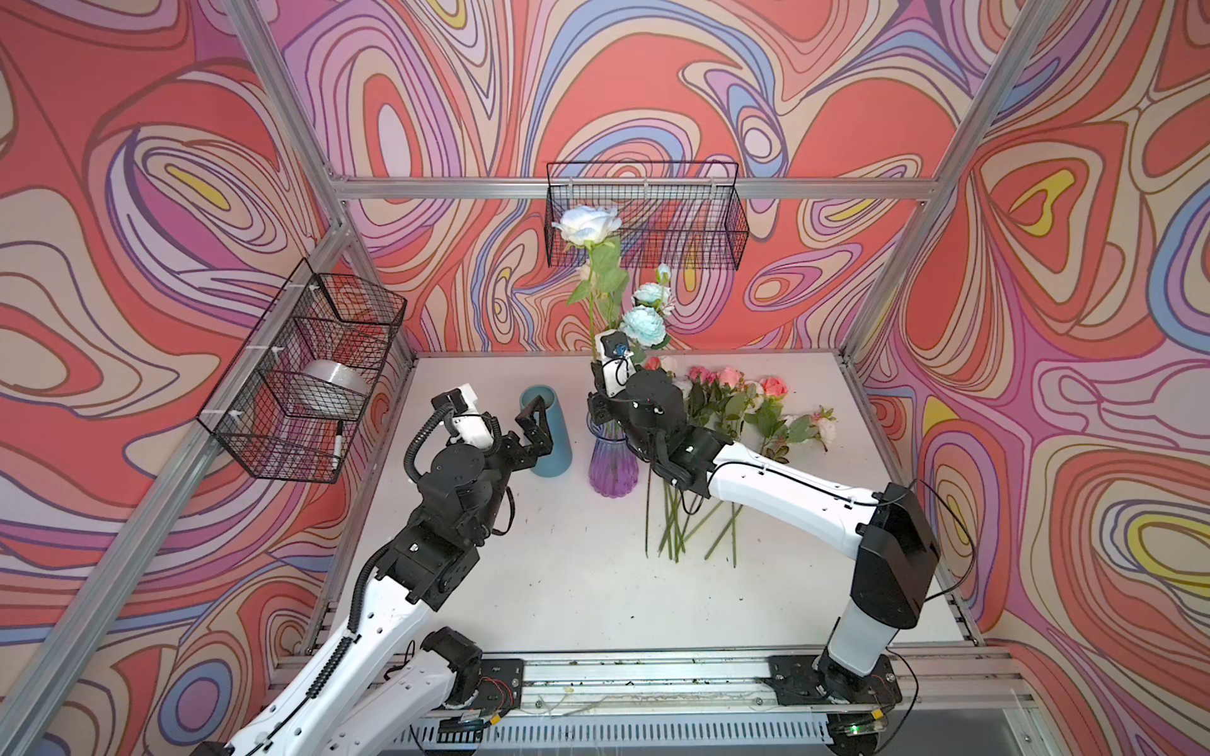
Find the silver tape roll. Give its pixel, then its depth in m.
(350, 378), 0.749 m
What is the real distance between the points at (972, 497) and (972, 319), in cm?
33.1
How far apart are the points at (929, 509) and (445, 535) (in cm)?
97.9
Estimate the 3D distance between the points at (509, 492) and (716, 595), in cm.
45.4
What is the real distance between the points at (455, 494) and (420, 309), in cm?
81.4
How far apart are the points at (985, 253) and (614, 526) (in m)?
0.848
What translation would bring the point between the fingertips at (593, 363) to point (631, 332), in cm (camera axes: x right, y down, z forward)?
6.2, -5.0, -1.3
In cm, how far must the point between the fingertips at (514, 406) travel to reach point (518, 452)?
10.7
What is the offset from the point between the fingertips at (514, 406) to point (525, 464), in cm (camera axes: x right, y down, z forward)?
2.9, 7.7, -7.1
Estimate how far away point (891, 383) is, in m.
1.112
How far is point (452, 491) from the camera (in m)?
0.476
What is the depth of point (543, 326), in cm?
120.7
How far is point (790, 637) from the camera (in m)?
0.804
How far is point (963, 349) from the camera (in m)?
0.877
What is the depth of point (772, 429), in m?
1.047
